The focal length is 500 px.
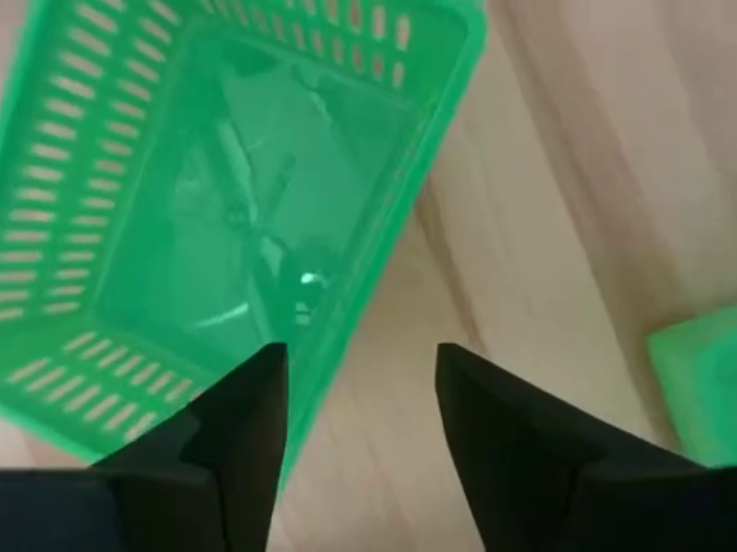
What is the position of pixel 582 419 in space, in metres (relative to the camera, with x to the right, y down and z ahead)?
(0.030, 0.020, 0.072)

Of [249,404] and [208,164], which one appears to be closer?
[249,404]

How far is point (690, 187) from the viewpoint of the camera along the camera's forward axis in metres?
0.174

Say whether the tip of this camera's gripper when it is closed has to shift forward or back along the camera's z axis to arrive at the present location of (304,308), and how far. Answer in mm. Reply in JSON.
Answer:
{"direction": "forward", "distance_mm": 76}

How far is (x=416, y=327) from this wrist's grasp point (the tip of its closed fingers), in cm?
7.7

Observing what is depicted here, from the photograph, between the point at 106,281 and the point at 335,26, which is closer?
the point at 335,26

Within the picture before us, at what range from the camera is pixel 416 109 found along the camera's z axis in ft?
0.566

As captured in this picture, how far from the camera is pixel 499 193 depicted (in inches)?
7.02

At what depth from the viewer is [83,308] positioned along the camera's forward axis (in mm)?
186

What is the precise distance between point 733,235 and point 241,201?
0.169 meters

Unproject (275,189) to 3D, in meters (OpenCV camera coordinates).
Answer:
(-0.035, -0.032, 0.182)

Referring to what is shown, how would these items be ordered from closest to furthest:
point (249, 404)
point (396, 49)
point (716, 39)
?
point (249, 404)
point (396, 49)
point (716, 39)

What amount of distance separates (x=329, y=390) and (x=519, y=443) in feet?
0.409

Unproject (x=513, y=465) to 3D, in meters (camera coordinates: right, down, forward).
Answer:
(0.021, 0.028, 0.075)

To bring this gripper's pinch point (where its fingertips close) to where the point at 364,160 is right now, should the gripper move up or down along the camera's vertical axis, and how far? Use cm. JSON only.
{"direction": "up", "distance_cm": 6.1}

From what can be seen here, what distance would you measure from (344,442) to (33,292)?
12.5 centimetres

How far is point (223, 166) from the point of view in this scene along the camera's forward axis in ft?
0.597

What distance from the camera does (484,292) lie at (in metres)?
0.182

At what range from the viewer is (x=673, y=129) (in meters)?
0.173

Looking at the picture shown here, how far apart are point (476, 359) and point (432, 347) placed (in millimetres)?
91

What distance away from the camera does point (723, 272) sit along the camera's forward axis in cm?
17.7

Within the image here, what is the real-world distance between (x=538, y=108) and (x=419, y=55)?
54 mm

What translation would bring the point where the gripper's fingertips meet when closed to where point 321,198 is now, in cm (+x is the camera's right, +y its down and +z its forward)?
(-1.8, -4.8, 7.1)

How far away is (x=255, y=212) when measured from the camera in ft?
0.601

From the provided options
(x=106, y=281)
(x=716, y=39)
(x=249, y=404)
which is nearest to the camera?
(x=249, y=404)

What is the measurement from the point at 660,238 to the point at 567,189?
0.035 m

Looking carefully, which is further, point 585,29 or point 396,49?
point 585,29
